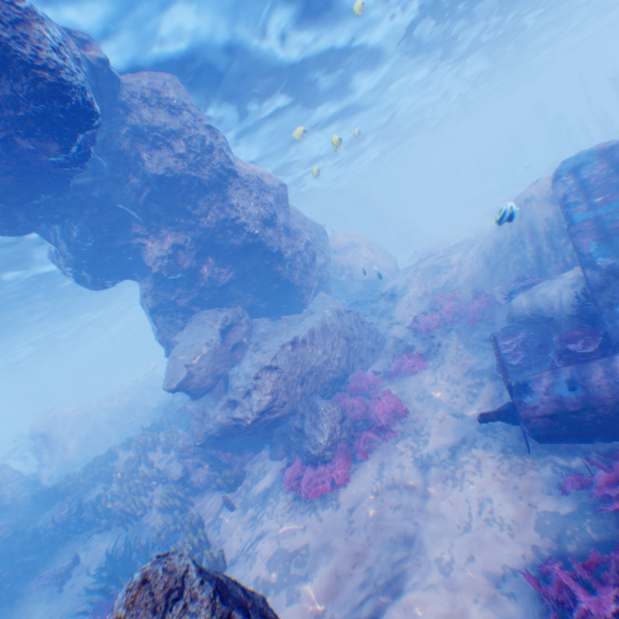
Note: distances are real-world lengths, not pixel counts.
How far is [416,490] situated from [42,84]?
1040 centimetres

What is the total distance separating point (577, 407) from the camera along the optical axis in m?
6.02

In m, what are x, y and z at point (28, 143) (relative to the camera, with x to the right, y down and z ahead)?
(-5.47, -3.24, 6.80)

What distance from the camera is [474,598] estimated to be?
5.35m

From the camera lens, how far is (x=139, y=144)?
10.3 metres

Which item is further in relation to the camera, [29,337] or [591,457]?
[29,337]

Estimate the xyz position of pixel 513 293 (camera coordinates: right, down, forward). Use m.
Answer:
(6.61, -0.52, 10.95)

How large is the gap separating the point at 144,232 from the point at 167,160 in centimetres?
260

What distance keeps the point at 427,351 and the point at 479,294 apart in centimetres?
295

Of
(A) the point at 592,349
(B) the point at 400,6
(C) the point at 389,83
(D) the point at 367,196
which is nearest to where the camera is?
(A) the point at 592,349

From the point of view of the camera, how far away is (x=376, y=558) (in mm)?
6641

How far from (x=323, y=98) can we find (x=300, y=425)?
58.6ft

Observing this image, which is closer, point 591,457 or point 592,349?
point 591,457

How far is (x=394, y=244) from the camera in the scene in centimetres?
4676

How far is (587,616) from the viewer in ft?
13.9

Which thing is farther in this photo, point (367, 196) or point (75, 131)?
point (367, 196)

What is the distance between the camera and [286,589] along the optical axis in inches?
262

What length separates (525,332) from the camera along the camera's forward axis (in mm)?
10072

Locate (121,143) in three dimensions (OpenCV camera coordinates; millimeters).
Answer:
(-5414, -4807, 10006)

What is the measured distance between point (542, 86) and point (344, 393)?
8938 cm

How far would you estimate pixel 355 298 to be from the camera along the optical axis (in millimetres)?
23734

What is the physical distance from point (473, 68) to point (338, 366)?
32274 mm

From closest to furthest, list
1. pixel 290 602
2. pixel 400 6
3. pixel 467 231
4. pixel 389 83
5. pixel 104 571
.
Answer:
pixel 290 602 < pixel 104 571 < pixel 400 6 < pixel 389 83 < pixel 467 231
